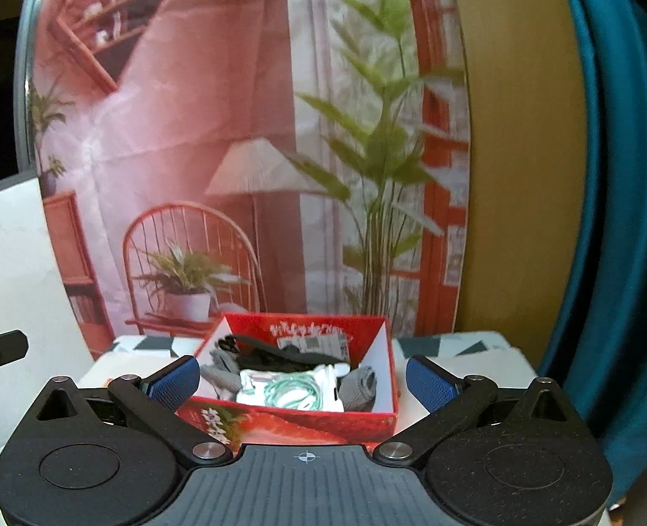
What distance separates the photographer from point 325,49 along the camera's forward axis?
596 mm

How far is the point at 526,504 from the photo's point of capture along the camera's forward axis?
0.033m

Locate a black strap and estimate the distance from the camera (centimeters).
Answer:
(276, 353), 50.7 centimeters

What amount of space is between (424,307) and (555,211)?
42.1 cm

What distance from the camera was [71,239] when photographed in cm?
78.2

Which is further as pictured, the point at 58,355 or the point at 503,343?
the point at 58,355

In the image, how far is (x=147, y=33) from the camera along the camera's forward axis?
57.0 centimetres

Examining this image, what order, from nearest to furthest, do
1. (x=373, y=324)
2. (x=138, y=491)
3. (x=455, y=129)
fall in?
(x=138, y=491)
(x=373, y=324)
(x=455, y=129)

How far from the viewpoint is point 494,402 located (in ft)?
0.251

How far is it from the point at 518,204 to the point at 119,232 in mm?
1052

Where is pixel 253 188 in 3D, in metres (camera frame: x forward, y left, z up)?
(0.721, 0.163, 0.176)

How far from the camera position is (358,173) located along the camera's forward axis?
697 millimetres

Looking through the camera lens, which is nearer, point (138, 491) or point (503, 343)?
point (138, 491)

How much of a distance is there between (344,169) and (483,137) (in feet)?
1.115

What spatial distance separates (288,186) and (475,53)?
56.5cm

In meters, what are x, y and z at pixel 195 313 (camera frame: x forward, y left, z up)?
(0.852, 0.365, -0.142)

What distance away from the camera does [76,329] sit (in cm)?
94.1

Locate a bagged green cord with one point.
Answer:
[295,392]

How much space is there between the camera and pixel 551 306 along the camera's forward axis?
0.653 m
